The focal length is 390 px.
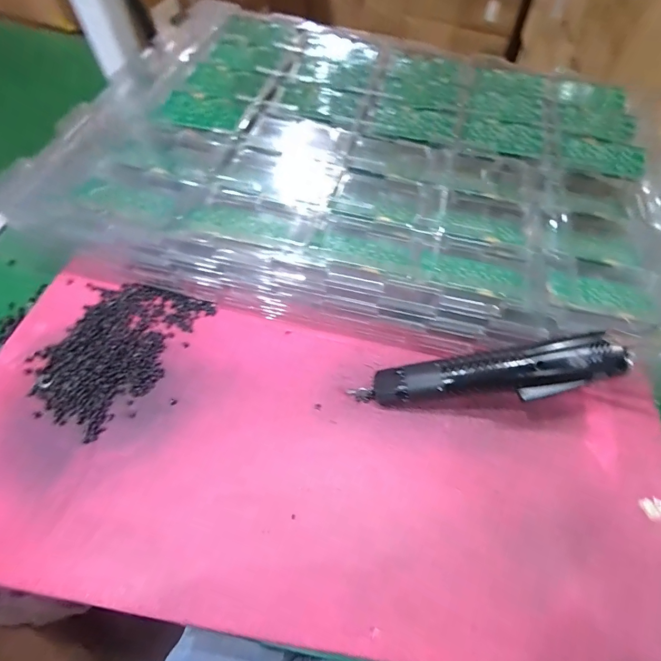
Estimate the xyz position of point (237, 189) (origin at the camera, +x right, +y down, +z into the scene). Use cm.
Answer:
(-9.1, -14.2, 41.1)

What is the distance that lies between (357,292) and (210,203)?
17.5 cm

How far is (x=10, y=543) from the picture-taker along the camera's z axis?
12.20 inches

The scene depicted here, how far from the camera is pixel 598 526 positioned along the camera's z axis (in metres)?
0.295

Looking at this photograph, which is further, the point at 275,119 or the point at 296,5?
the point at 296,5

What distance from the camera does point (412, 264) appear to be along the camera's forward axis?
359 mm

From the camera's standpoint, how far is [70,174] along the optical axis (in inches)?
16.68

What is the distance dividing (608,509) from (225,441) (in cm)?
32.7

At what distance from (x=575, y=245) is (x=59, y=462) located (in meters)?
0.504

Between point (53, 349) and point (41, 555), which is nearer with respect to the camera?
point (41, 555)

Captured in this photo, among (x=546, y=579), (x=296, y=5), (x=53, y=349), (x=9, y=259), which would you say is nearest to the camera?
(x=546, y=579)

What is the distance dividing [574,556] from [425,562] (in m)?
0.117

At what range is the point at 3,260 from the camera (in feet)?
1.512

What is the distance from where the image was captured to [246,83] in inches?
19.40

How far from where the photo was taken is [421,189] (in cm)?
42.2

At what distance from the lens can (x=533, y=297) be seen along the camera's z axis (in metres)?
0.342

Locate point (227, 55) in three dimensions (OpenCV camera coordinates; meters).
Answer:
(-0.129, -0.354, 0.530)

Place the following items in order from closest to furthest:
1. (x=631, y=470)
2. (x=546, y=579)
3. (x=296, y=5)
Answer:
(x=546, y=579) < (x=631, y=470) < (x=296, y=5)

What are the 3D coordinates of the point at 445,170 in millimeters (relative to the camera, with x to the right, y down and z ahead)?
(131, -179, 435)

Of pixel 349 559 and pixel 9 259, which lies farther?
pixel 9 259

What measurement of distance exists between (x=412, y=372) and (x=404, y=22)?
2199mm

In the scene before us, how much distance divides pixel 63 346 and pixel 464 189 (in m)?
0.431

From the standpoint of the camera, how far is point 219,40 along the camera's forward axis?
1.771ft
